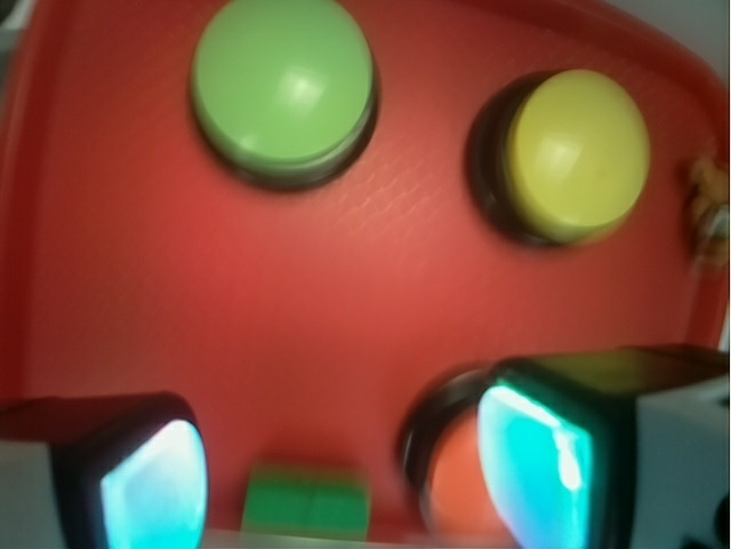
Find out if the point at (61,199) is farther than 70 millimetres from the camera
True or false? true
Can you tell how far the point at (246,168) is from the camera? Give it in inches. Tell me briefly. The z-distance from the camera to the point at (246,168) is 6.6 inches.
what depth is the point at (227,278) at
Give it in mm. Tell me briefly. In this image, the depth of the point at (227,278) is roughly 185 millimetres.
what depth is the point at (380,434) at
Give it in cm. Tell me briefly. Relative to the camera, the point at (380,434) sits at a depth of 20.0 centimetres.
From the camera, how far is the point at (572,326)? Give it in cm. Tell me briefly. The z-distance from the camera to the point at (572,326) is 20.9 centimetres.
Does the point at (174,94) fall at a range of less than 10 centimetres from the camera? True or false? false
